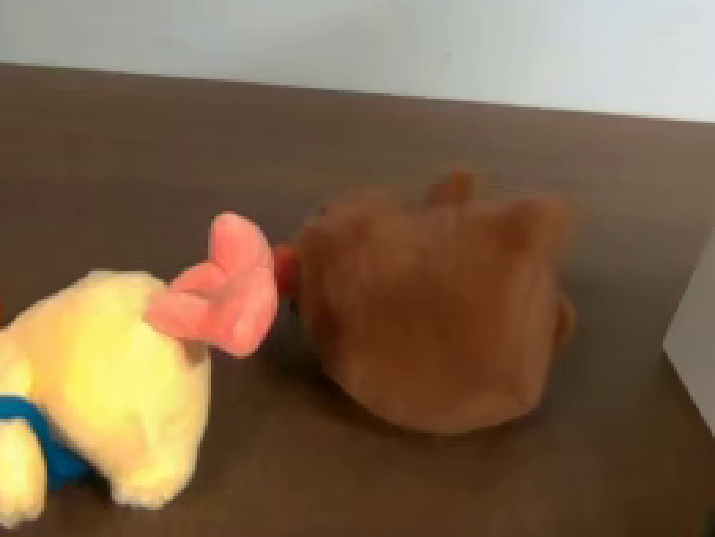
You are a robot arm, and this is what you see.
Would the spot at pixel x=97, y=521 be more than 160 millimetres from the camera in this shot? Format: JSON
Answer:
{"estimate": true}
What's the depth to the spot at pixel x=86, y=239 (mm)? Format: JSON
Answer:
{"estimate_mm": 435}
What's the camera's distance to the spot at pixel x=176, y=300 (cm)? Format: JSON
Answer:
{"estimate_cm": 29.2}
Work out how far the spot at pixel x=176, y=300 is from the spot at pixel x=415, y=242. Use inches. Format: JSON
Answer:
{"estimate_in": 3.8}
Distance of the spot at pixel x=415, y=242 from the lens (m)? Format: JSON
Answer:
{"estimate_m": 0.339}
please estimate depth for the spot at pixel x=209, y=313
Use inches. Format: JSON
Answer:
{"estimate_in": 11.3}
